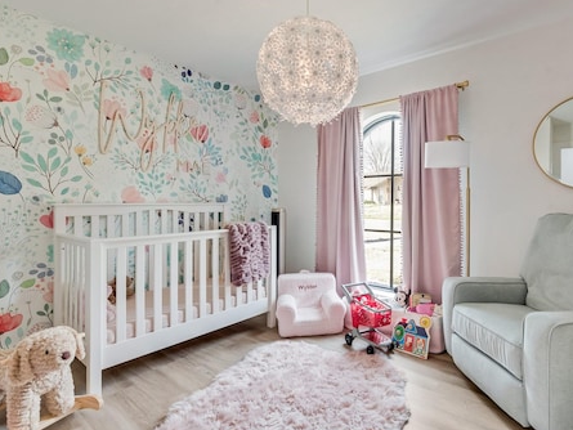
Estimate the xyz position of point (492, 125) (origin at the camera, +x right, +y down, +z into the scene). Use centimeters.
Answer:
(159, -69, 226)

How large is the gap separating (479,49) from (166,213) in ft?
9.61

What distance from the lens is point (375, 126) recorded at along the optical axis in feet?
10.6

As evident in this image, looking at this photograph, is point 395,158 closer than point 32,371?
No

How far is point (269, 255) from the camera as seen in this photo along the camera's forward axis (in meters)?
2.76

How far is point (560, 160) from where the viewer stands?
6.41 feet

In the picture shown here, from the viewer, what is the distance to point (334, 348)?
2384 mm

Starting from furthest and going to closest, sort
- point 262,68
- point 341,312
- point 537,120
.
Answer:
point 341,312, point 537,120, point 262,68

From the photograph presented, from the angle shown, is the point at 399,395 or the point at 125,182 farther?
the point at 125,182

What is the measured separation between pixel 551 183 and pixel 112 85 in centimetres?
336

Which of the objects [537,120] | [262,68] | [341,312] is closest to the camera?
[262,68]

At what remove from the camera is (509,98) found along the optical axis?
2166mm

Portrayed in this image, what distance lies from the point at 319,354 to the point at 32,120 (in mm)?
2518

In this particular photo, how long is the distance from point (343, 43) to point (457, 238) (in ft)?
5.80

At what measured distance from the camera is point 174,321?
228 cm

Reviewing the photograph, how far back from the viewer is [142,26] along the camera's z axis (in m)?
2.37

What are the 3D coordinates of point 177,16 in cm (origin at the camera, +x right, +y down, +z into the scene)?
(-72, -136, 221)

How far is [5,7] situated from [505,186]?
3606 mm

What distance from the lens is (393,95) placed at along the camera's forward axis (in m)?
2.82

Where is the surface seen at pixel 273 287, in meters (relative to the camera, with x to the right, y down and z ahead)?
(-0.09, 0.62, 2.83)

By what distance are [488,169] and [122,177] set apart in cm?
292

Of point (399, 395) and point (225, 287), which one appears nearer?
point (399, 395)

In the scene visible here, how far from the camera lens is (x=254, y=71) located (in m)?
3.05
